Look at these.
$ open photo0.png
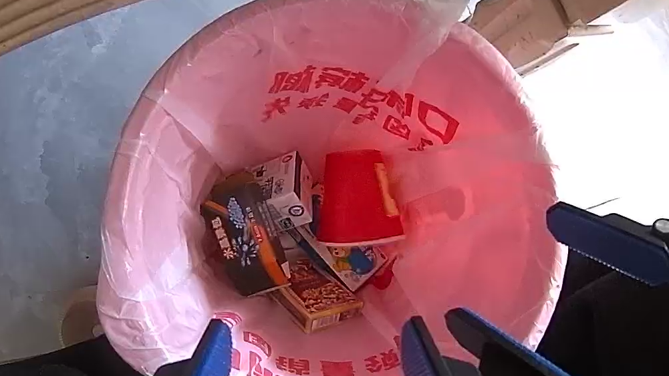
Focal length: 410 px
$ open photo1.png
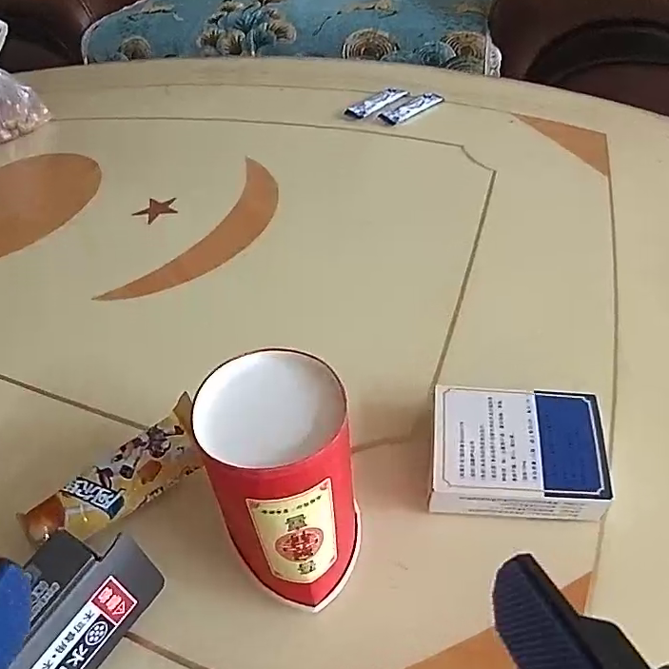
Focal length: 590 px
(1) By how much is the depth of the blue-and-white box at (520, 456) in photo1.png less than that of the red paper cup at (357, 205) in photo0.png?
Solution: 0.121 metres.
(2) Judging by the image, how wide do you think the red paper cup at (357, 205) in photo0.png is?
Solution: 0.065 metres.
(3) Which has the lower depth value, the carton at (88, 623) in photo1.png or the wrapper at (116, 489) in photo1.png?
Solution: The carton.
